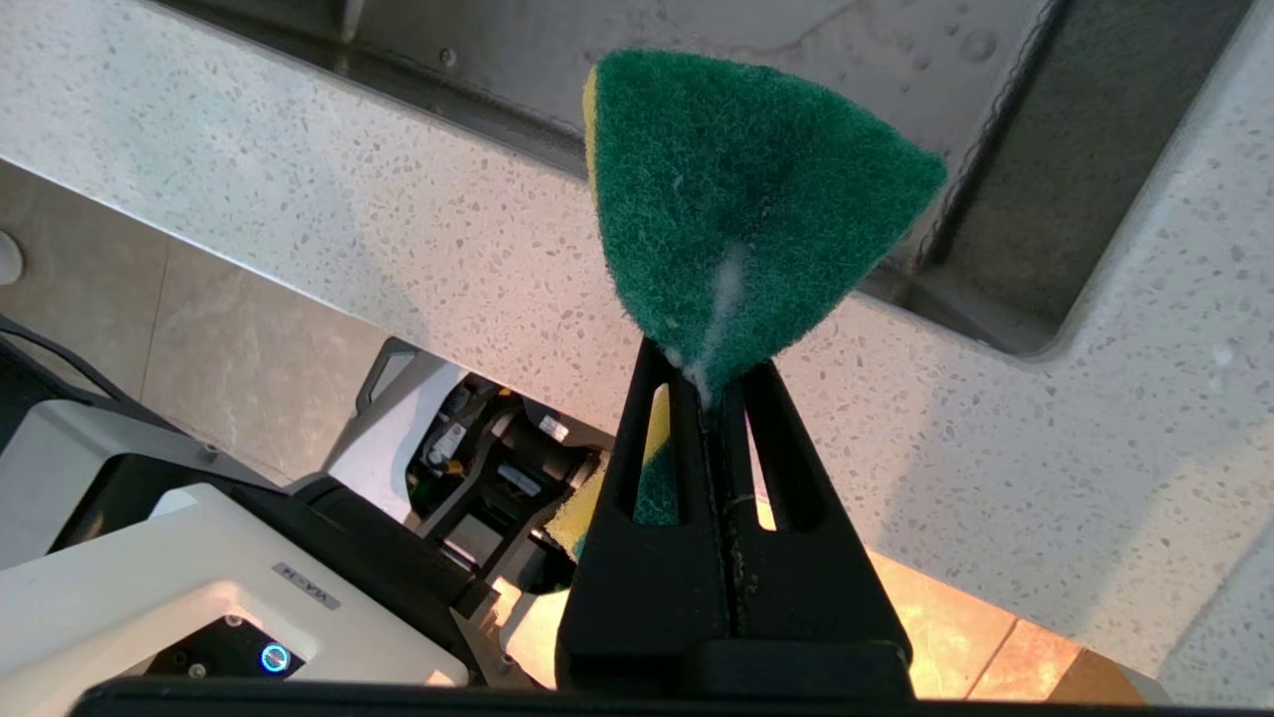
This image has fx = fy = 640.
To pick up the sponge, how wide is it across? Answer in millimeters. Return JSON.
Answer: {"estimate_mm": 43}
Give the depth of the sponge relative to the camera. Answer in millimeters. Return JSON.
Answer: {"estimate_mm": 100}
